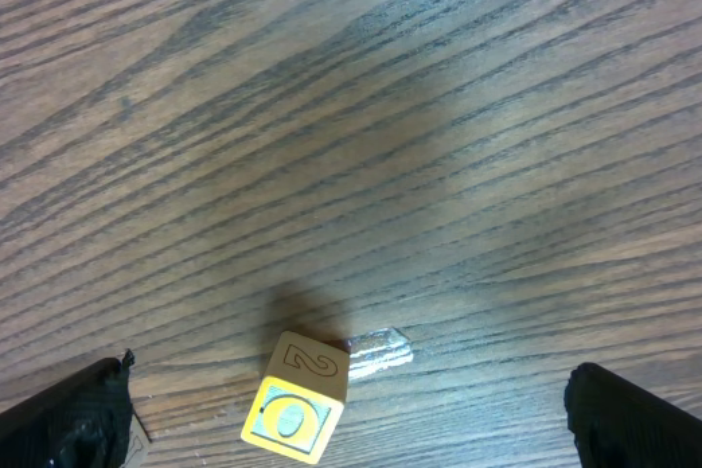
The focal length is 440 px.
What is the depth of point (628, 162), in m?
0.149
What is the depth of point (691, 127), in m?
0.144
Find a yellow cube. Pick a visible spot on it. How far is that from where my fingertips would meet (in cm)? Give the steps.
Where the fingertips would meet: at (358, 384), depth ≈ 9.5 cm
Yellow cube: at (299, 402), depth ≈ 15.0 cm
Forward = object depth - fingertip depth = 15.0 - 9.5 = 5.5 cm
Right of the fingertips ≈ -2.1 cm
Down from the fingertips ≈ 2.7 cm
Straight-line distance = √(forward² + right² + down²) = √(5.5² + (-2.1)² + 2.7²) = 6.5 cm
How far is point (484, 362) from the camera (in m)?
0.176
